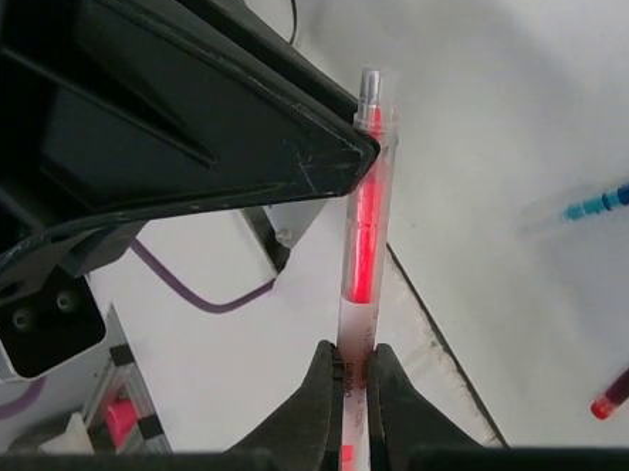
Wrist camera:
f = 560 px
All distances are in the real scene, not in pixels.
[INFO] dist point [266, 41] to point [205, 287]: 47 centimeters.
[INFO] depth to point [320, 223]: 41 centimeters.
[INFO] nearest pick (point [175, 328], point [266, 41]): Point [266, 41].
